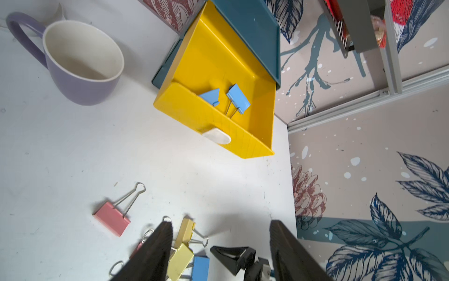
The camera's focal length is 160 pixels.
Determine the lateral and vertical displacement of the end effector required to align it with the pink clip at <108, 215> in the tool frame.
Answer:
left by 18 cm; down by 13 cm
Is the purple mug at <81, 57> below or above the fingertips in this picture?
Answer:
above
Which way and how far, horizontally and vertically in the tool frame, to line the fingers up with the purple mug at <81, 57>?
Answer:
left by 22 cm; up by 8 cm
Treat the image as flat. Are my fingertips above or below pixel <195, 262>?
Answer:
above
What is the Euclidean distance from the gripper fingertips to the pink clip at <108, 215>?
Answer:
around 25 cm
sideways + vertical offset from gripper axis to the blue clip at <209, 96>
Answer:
left by 2 cm; up by 3 cm
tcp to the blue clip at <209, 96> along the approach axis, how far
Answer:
around 19 cm
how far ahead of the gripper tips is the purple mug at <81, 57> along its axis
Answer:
around 22 cm
